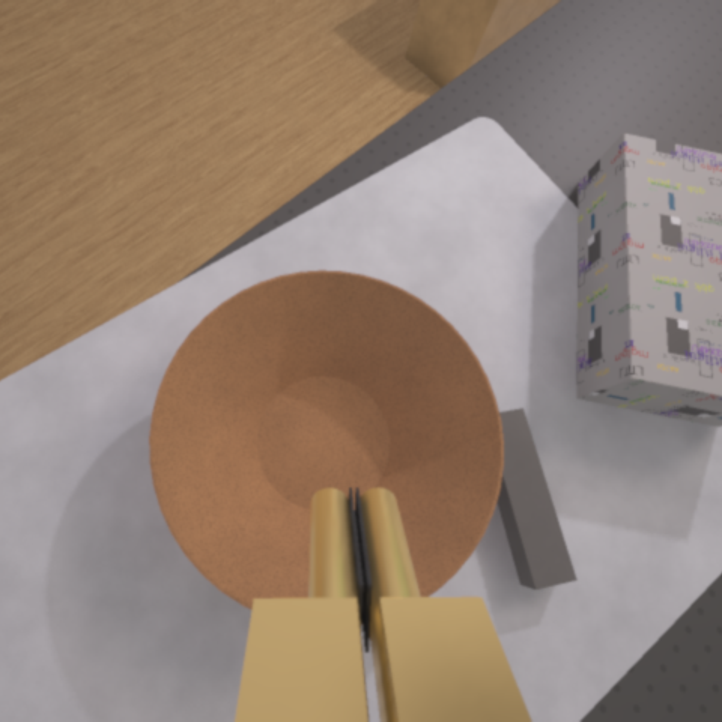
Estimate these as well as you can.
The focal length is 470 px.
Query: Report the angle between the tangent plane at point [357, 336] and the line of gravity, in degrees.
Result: 48 deg
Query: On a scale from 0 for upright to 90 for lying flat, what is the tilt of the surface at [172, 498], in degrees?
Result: 46 deg
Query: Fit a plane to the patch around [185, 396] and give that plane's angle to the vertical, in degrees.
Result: 47 deg
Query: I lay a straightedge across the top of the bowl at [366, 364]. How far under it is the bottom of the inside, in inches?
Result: 2.2 inches
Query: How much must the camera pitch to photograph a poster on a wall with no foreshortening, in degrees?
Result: 70 deg
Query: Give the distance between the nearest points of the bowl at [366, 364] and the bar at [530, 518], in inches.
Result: 1.2 inches
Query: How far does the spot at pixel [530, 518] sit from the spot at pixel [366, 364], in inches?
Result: 6.1 inches
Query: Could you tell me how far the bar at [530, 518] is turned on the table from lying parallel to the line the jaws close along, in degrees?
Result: 80 deg
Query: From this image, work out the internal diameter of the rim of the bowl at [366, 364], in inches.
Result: 8.6 inches
